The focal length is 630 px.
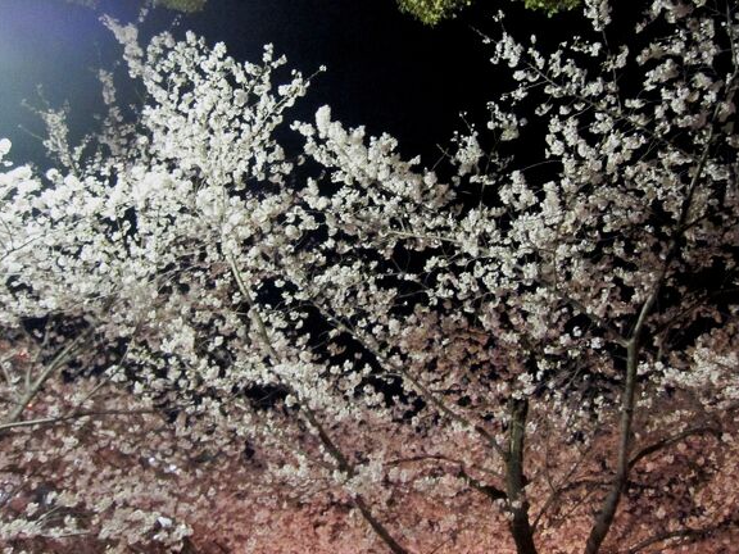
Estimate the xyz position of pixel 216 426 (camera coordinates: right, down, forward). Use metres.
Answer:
(-2.99, 2.92, 12.46)

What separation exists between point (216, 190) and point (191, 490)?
283 inches

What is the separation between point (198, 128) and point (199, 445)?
7.05m

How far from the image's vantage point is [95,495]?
40.5 ft

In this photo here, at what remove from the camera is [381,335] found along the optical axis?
1232cm

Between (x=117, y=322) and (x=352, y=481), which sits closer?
(x=352, y=481)

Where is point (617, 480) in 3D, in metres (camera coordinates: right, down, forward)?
(2.62, 2.15, 6.61)

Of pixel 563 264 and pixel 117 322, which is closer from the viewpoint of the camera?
pixel 563 264

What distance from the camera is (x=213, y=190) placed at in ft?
29.3

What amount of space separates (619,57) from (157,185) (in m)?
5.31

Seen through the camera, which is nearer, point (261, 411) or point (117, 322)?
point (117, 322)

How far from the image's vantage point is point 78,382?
45.7ft

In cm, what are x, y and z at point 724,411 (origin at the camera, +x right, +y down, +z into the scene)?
(455, 172, 801)

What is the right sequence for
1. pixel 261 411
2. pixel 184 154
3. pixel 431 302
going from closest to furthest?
pixel 184 154
pixel 431 302
pixel 261 411

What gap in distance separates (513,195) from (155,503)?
34.6 feet

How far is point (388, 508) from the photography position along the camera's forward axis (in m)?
13.9

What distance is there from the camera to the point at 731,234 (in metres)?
8.10

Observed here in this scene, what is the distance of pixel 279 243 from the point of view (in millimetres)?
10296

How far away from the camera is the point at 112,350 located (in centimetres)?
1281

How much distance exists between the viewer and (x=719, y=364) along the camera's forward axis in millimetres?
7512

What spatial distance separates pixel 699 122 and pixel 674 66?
69 cm

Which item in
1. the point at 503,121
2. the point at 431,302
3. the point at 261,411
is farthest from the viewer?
the point at 261,411

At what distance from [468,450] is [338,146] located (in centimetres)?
970
